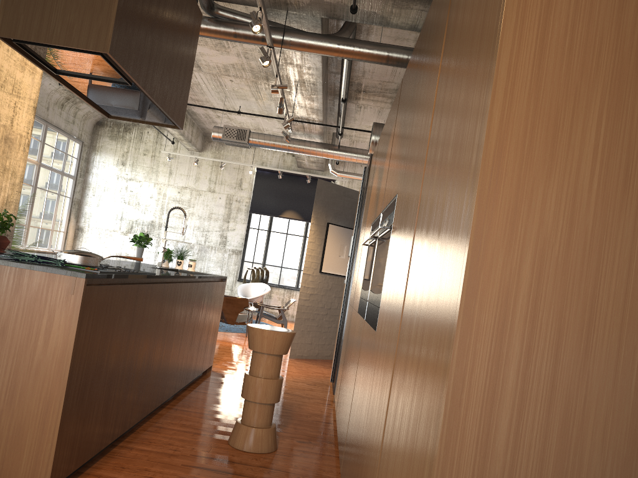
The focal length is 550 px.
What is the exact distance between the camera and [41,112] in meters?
14.1

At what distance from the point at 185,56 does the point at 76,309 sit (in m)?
2.45

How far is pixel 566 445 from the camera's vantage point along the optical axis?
1.32 metres

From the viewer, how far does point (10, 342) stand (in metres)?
3.01

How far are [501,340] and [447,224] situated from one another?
1.39ft

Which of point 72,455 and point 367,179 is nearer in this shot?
point 72,455

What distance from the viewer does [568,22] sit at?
4.46 feet

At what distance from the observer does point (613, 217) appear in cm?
134

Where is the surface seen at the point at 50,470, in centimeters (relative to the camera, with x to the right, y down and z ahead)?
(-145, 115, 298)

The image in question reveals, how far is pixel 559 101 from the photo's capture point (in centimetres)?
135

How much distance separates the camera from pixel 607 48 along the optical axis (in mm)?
1354

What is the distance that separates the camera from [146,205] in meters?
16.9

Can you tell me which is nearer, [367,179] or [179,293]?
[179,293]

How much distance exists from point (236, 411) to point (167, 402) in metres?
0.68

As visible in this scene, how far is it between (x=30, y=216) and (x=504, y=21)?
50.3ft

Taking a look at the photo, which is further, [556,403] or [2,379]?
[2,379]

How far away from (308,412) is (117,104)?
3567mm

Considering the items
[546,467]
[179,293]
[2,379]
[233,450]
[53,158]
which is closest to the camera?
[546,467]

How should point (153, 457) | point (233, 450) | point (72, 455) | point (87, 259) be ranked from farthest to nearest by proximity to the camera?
point (233, 450) > point (153, 457) > point (87, 259) > point (72, 455)

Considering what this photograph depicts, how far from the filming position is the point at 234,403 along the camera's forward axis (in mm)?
5790

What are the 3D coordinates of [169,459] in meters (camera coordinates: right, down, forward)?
(-1.06, 1.44, 3.92)

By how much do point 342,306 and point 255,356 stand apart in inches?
123

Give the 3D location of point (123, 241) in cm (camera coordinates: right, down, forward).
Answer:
(-600, -48, 1690)
